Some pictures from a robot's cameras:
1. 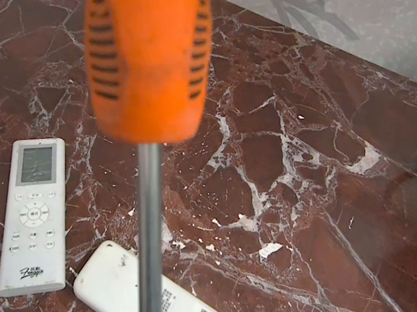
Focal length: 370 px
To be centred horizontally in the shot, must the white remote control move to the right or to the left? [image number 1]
right
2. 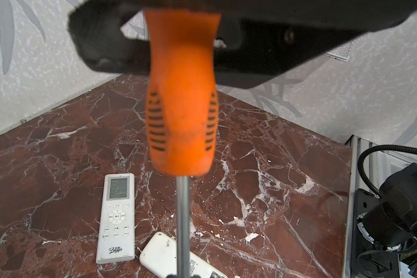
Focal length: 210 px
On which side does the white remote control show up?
left
